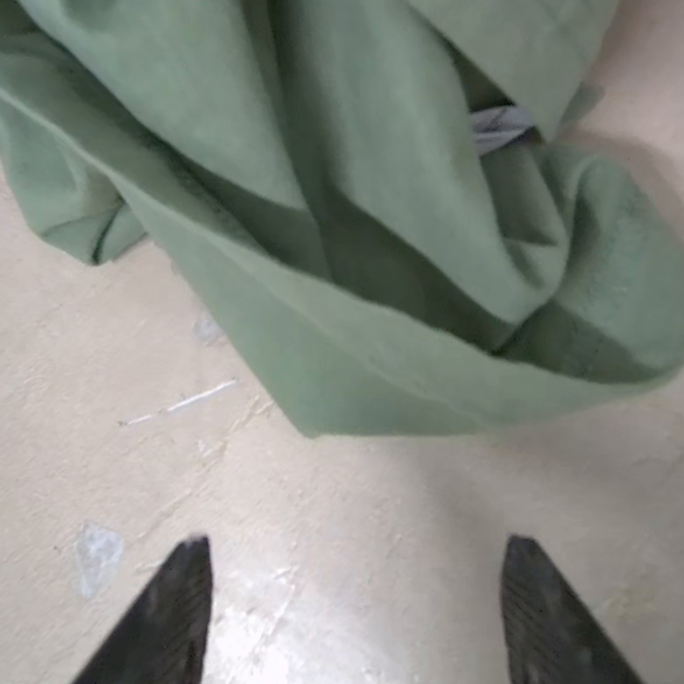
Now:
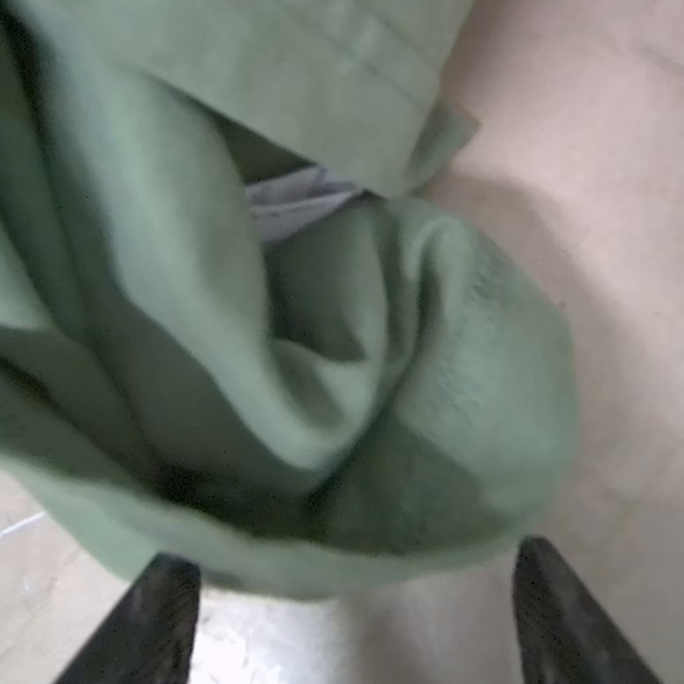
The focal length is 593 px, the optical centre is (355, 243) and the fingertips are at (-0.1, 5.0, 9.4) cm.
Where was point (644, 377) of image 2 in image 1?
out of view
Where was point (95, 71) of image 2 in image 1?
[374, 16]
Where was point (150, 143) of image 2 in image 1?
[419, 70]
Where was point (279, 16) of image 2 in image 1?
out of view
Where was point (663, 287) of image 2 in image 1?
out of view
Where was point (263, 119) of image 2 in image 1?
[489, 62]
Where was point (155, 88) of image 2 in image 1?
[425, 31]
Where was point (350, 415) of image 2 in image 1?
[548, 282]
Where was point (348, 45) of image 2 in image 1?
[554, 11]
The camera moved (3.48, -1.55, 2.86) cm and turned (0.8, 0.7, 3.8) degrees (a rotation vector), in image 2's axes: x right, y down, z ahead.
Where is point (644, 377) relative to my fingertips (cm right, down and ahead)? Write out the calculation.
Same point in image 1: out of view, so can't triangulate
Estimated depth ≈ 10.9 cm
Right of the camera ≈ 5.3 cm
Down from the camera ≈ 2.3 cm
From the fingertips = (right, down, depth) - fingertips = (5.3, 2.3, 10.9) - (-0.1, 5.0, 9.4) = (5.4, -2.7, 1.5) cm
Between the fingers? no
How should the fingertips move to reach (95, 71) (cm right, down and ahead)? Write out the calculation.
Same point in image 1: (374, 16)
Lens distortion: small
Without the rotation = (374, 16) rotated by (-0.8, -0.7, -3.8) degrees = (352, 25)
Parallax in x = 352 - 95 = 257 px
Pixels from centre = 352 - 355 = -3 px
Depth = (focal length × move right - pixels from centre × move ahead) / parallax = (593 × 3.48 - (-3) × 2.86) / 257 = (2063.64 - (-8.58)) / 257 = 2072.22 / 257 = 8.1 cm
Right of the camera = (x - centre x) × depth / focal length = (95 - 355) × 8.1 / 593 = -3.6 cm
Down from the camera = (y - centre y) × depth / focal length = (71 - 243) × 8.1 / 593 = -2.3 cm
From the fingertips = (right, down, depth) - fingertips = (-3.6, -2.3, 8.1) - (-0.1, 5.0, 9.4) = (-3.5, -7.3, -1.3) cm
Between the fingers? no
